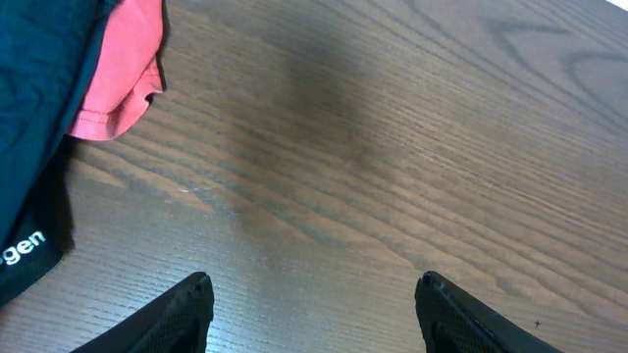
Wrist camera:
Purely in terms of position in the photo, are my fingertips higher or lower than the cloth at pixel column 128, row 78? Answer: lower
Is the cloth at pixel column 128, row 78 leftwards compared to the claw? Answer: yes
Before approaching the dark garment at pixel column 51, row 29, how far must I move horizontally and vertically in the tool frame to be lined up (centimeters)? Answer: 14.7 to the left, 6.9 up
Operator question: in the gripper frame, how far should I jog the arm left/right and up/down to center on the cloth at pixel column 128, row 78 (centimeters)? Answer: 12.3 to the left, 3.9 up
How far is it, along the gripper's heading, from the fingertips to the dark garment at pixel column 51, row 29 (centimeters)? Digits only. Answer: 12.2
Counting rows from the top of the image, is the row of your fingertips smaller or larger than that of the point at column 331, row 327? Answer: smaller
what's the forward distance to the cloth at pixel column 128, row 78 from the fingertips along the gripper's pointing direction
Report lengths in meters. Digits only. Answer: 0.143
